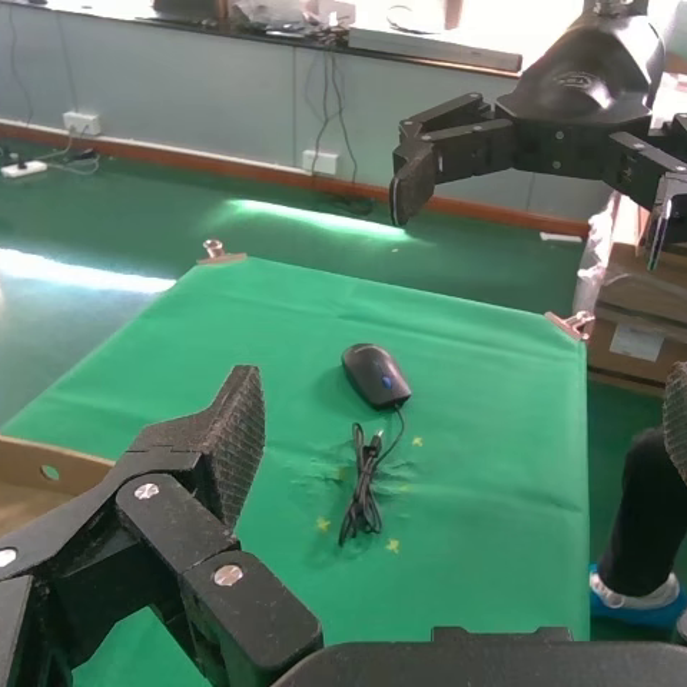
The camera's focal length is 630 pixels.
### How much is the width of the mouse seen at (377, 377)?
2.3 in

